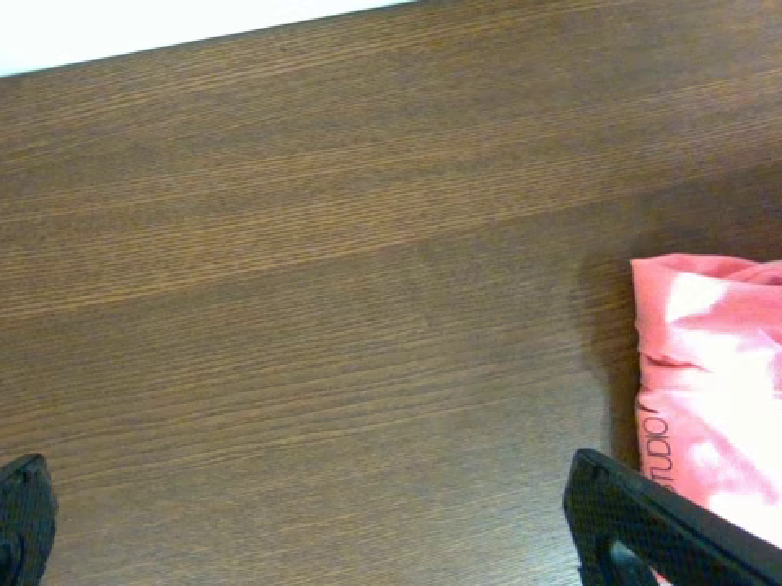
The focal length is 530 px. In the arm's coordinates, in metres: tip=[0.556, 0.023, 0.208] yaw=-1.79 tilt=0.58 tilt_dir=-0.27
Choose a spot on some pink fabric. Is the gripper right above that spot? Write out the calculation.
Pink fabric: at (733, 404)
Going straight down, the gripper lands at: (299, 394)
Gap right in the picture ~ 0.226 m
Gap up in the picture ~ -0.001 m
Picture right, in the arm's axes = (cos(yaw), sin(yaw)) = (cos(-1.79), sin(-1.79)) = (-0.217, -0.976)
Picture up, in the arm's axes = (-sin(yaw), cos(yaw)) = (0.976, -0.217)
Move = gap right * picture right + gap up * picture up = 0.226 * (-0.217, -0.976) + (-0.001) * (0.976, -0.217) = (-0.050, -0.220) m
Target = tip + move = (0.556, 0.023) + (-0.050, -0.220) = (0.506, -0.197) m
Length of the move = sqrt((-0.050)**2 + (-0.220)**2) = 0.226 m
Lined up (within 0.02 m)? 0.226 >= 0.02, so no
